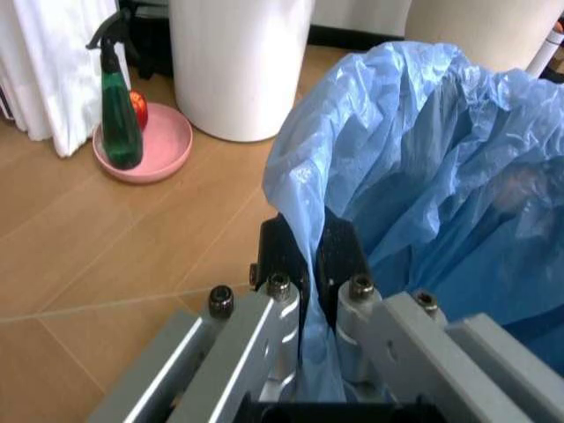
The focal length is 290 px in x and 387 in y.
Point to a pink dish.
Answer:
(164,146)

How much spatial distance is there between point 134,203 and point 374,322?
60.4cm

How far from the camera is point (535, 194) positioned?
0.589 feet

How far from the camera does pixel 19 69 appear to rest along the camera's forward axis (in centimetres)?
53.5

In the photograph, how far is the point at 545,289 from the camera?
186 mm

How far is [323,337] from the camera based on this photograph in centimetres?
9.8

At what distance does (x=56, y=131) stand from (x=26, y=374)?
0.356m

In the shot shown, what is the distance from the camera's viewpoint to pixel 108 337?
438 mm

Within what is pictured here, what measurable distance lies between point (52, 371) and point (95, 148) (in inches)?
13.54

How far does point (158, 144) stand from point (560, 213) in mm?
694

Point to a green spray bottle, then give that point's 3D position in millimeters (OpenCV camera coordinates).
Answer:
[119, 114], at (-321, -146, 564)

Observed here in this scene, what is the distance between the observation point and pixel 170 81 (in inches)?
33.29

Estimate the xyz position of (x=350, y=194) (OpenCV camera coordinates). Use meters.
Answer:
(0.043, -0.008, 0.172)

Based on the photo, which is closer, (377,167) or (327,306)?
(327,306)

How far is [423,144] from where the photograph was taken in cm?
17.5

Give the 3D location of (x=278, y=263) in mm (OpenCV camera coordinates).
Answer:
(0, 14, 104)

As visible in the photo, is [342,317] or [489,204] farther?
[489,204]

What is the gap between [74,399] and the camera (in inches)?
15.25

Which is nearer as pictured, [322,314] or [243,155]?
[322,314]
